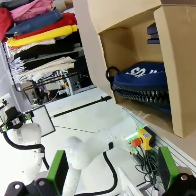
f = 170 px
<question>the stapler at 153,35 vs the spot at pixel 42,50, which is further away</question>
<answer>the spot at pixel 42,50</answer>
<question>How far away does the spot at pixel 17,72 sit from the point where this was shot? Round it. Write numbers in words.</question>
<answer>one hundred eighty-eight centimetres</answer>
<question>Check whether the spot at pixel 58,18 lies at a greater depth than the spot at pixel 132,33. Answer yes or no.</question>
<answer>yes</answer>
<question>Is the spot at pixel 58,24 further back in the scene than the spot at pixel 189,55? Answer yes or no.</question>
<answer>yes</answer>
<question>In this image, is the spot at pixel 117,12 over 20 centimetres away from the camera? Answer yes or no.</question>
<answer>yes</answer>
